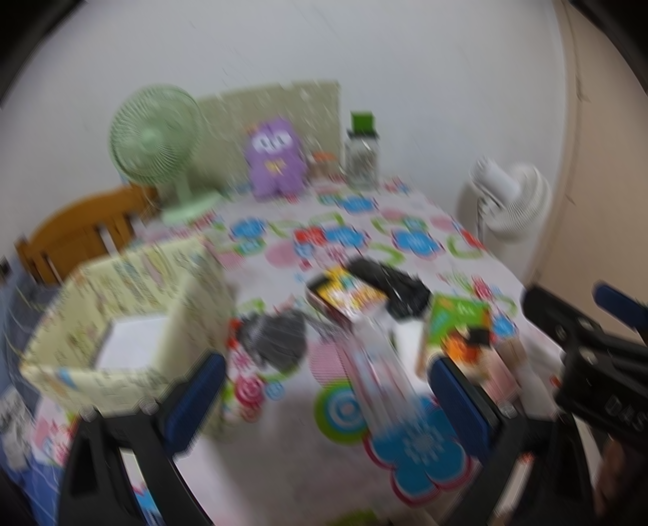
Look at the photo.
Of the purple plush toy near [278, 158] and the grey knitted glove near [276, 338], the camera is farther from the purple plush toy.
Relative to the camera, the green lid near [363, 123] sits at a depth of 0.47 meters.
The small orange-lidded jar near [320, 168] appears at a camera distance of 0.58 meters.
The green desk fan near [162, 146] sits 0.35 meters from the camera.
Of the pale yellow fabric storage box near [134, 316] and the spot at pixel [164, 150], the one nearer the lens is the pale yellow fabric storage box near [134, 316].
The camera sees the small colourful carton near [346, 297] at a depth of 0.25 meters.
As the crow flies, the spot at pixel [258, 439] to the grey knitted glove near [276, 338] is 0.09 meters.
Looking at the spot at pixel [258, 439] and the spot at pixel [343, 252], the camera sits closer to the spot at pixel [258, 439].
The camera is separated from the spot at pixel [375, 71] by 0.49 meters.
